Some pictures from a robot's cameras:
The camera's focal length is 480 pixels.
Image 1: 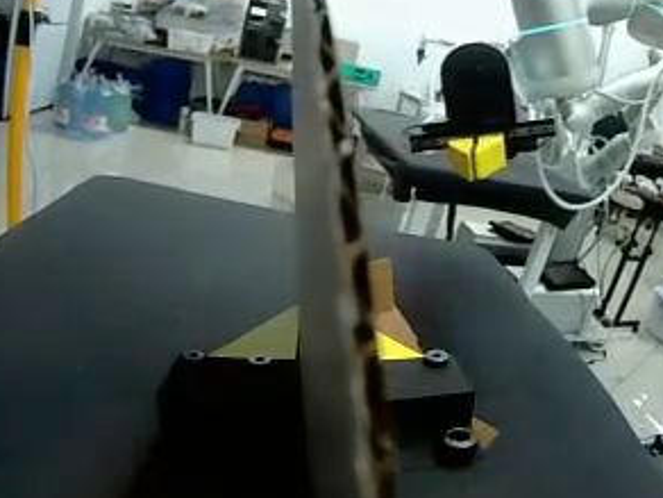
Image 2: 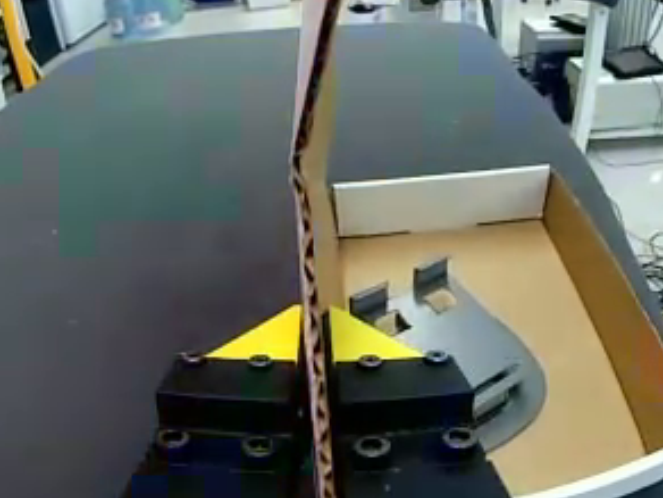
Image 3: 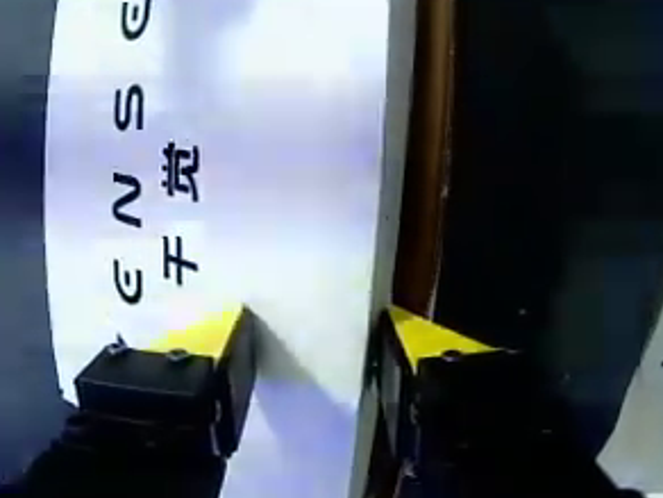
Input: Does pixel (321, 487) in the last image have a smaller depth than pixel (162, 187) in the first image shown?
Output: yes
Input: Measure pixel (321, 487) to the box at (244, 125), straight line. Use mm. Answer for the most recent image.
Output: 93mm
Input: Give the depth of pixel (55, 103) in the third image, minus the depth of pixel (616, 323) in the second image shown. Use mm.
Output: -61mm
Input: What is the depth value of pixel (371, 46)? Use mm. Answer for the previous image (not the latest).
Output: 563mm
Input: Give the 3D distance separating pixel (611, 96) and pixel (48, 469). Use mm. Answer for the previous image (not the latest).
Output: 1833mm
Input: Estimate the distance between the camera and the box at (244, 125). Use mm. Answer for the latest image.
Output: 102mm
